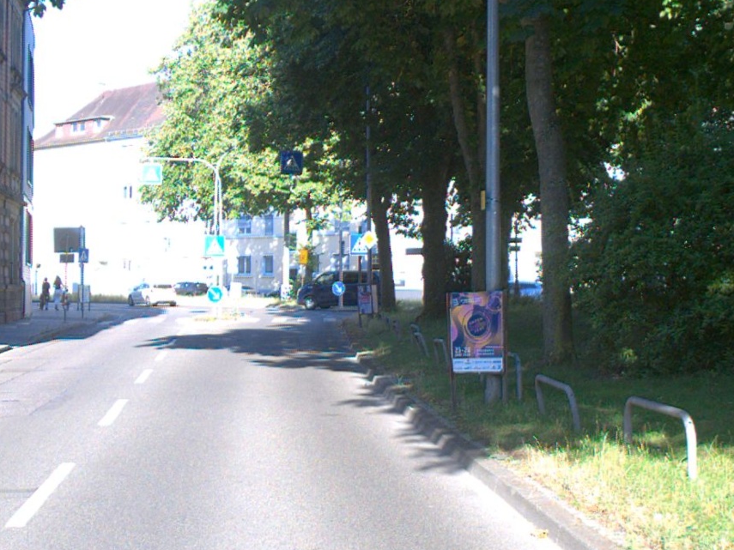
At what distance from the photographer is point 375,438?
1353 centimetres

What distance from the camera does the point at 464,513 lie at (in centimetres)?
921

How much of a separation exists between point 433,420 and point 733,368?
14.5 feet

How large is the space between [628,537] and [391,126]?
34.5 m

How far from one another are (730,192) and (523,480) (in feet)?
26.1

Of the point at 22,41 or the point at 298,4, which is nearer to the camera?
the point at 298,4

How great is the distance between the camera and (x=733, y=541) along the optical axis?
724 centimetres

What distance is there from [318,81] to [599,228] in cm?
2436

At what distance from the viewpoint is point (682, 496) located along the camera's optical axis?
8.72 meters

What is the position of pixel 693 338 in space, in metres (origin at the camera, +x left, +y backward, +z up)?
(-4.07, -17.63, -0.76)

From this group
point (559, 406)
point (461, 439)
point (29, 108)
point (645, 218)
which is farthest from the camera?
point (29, 108)

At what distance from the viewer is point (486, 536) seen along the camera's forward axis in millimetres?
8389

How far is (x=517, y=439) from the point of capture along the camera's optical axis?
12.0m

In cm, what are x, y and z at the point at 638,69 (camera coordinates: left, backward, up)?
(-565, -2947, 409)

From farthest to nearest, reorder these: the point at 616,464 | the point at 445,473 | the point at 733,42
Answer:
the point at 733,42 > the point at 445,473 > the point at 616,464

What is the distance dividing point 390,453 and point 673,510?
14.5 ft

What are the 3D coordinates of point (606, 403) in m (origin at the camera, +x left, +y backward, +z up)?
(-2.46, -14.44, -1.27)

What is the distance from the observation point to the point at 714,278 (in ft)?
55.6

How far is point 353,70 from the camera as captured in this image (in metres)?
41.3

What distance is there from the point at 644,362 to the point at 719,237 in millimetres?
1752

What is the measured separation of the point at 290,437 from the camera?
44.0 ft

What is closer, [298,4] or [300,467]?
[300,467]
